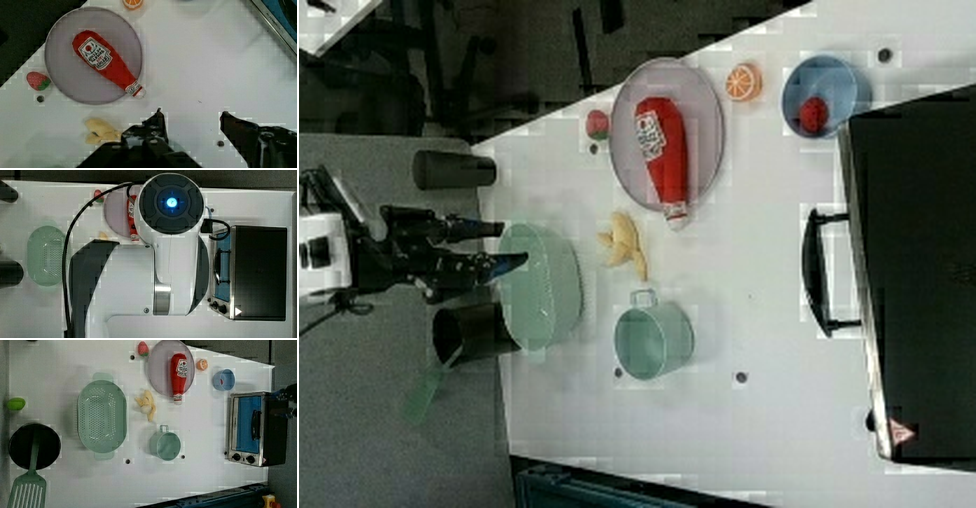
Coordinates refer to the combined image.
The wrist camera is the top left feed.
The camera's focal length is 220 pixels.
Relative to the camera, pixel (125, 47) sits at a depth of 22 inches.
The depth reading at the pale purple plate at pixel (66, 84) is 21 inches.
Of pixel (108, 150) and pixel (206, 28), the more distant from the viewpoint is pixel (206, 28).
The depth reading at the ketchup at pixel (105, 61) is 20 inches.
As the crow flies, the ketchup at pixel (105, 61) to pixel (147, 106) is 6 inches.
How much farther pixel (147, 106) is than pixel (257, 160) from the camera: 17 inches.
